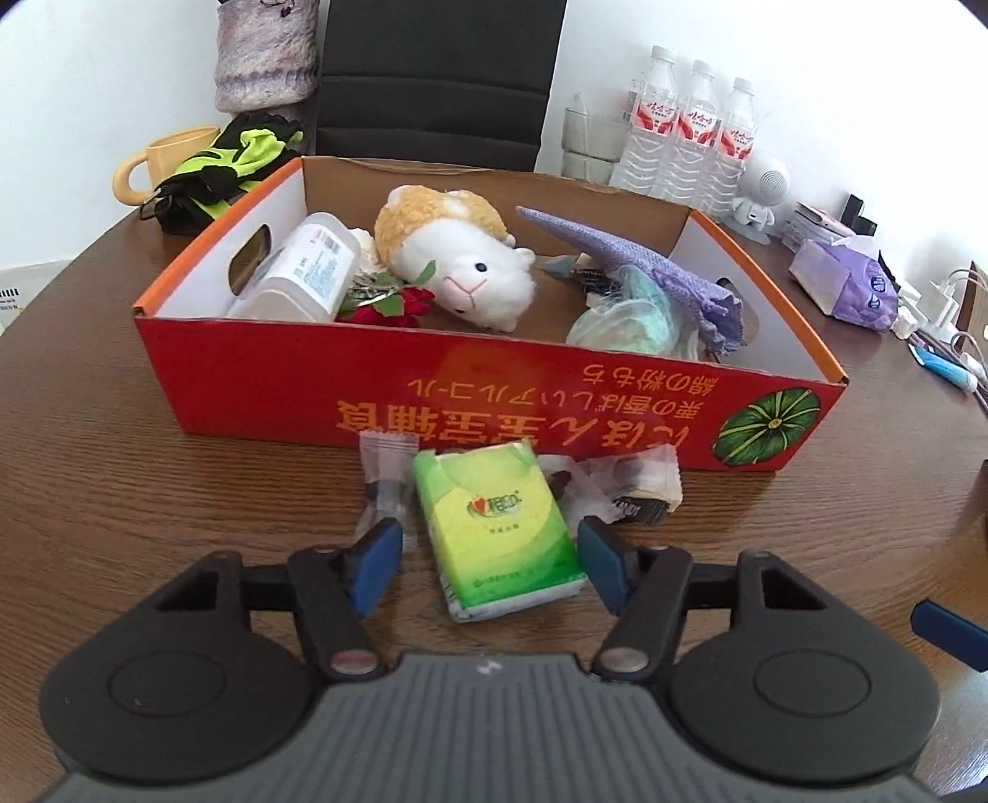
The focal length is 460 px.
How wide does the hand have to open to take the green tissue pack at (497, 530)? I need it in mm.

Around 49mm across.

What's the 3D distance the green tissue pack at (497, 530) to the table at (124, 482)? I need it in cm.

Just about 17.4cm.

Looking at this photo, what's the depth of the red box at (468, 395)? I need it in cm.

Somewhere near 17.4cm.

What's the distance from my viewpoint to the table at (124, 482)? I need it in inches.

The table at (124, 482) sits about 6.5in away.

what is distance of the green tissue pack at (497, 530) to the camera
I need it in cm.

The depth is 16.1cm.

